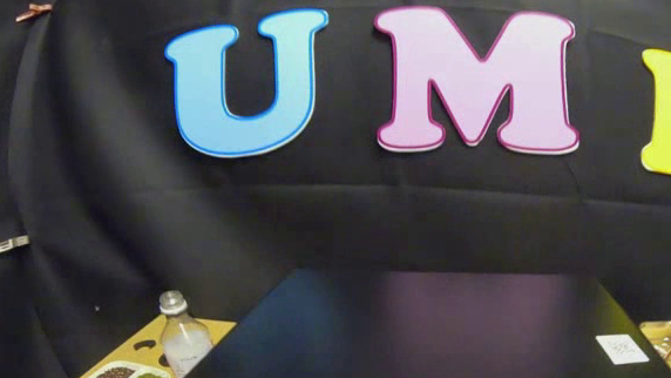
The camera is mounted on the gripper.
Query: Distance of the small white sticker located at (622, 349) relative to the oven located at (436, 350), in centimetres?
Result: About 13.1 centimetres apart.
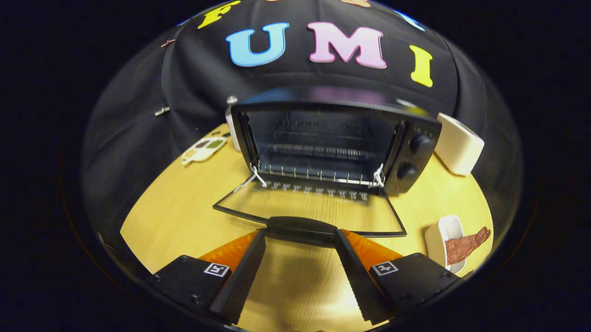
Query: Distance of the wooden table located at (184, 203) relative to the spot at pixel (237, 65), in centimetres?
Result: About 71.9 centimetres apart.
